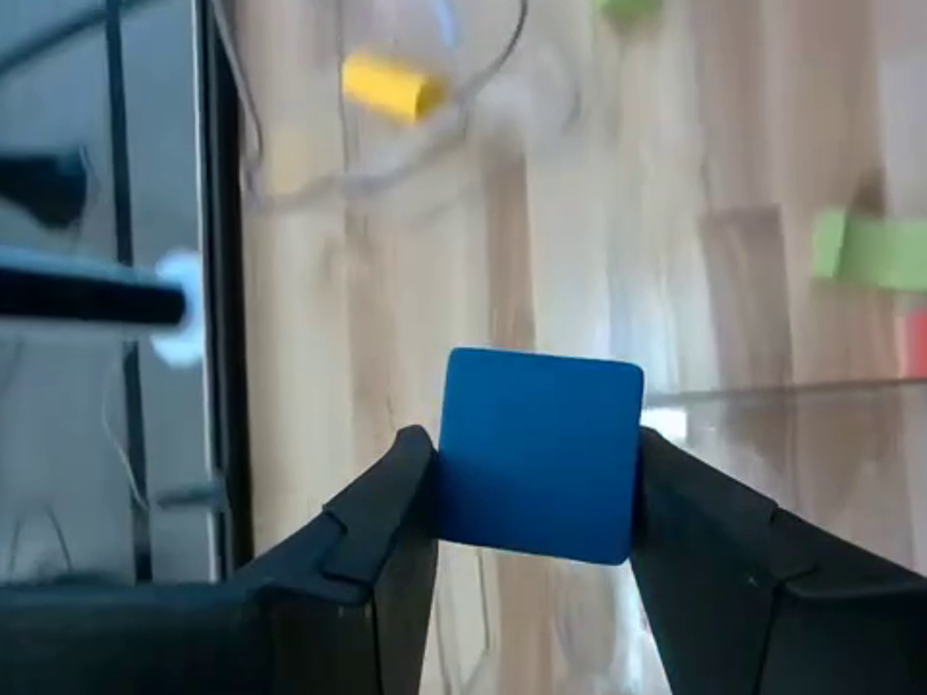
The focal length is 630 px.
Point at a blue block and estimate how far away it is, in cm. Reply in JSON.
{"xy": [541, 412], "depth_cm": 9.5}
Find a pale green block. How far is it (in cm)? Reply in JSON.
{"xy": [893, 253], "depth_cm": 28.3}
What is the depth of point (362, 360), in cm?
42.1
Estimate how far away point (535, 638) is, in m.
0.361
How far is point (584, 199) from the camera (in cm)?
35.4
